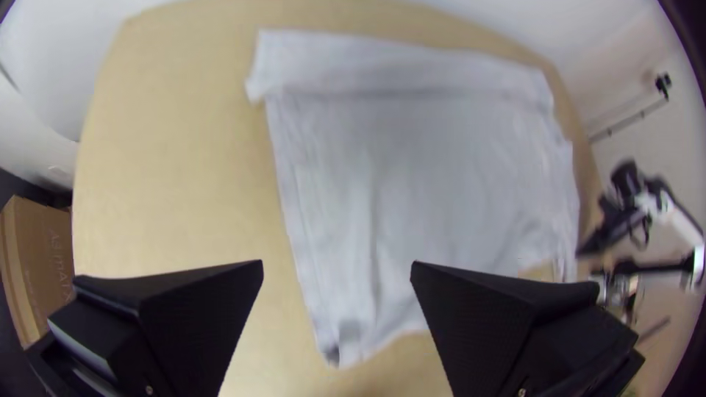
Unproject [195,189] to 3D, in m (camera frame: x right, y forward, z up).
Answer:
(-0.142, 0.226, 0.012)

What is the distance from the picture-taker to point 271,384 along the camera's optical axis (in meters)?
0.199

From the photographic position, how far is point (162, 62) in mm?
243

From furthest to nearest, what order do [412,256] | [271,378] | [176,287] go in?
1. [412,256]
2. [271,378]
3. [176,287]

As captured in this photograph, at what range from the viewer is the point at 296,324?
0.724 ft

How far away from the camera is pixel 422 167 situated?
0.958 feet

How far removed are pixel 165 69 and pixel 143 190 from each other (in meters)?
0.166

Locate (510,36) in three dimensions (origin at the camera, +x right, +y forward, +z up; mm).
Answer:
(518, 504, 495)

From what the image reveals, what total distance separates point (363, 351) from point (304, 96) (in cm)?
28.7

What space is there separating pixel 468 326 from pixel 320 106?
26.7 centimetres

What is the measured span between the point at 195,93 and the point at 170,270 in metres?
0.200

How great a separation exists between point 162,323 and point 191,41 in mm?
370

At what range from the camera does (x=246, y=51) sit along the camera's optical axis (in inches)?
10.78

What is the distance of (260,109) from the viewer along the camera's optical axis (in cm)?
26.1

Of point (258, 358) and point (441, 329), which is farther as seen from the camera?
point (258, 358)

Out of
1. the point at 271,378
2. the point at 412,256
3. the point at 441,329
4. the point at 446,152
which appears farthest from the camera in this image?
the point at 446,152

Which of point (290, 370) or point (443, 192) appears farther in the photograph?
point (443, 192)

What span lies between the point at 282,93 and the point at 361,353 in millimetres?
299

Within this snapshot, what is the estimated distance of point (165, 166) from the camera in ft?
0.730

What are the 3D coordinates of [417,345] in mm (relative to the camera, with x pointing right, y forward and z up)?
(90, 242, -161)

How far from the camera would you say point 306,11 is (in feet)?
1.027

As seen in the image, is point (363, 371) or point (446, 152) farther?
point (446, 152)

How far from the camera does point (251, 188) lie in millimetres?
240
